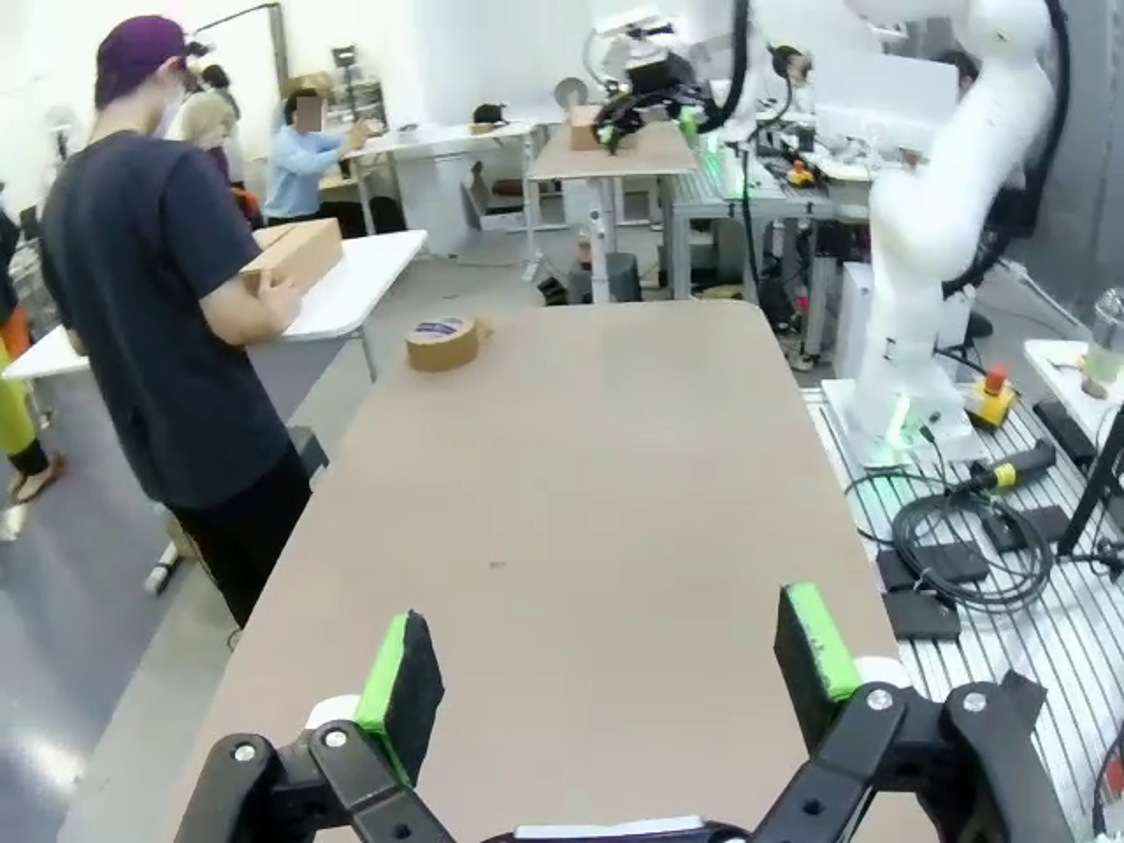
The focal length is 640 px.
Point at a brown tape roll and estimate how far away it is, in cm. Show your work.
Location: (443, 343)
Edge pixels: (406, 344), (480, 344)
Span in pixels = 480 - 406 = 74 px
Real span ≈ 11.0 cm
Depth = focal length × real span / span in pixels = 640 × 11.0 / 74 = 95.1 cm
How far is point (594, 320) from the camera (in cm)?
101.0
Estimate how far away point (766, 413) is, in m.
0.763
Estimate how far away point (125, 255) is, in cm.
66.4
